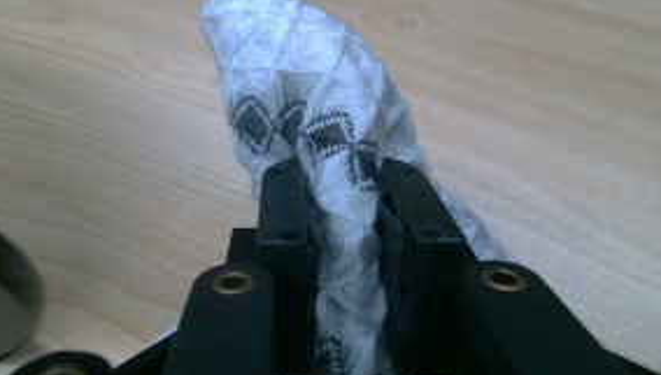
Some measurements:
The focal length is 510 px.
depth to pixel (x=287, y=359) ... 76mm
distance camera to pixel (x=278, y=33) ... 94mm
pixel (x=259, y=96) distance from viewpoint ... 91mm
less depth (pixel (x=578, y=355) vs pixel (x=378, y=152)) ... pixel (x=578, y=355)
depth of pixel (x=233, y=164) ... 231mm
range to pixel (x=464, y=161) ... 225mm
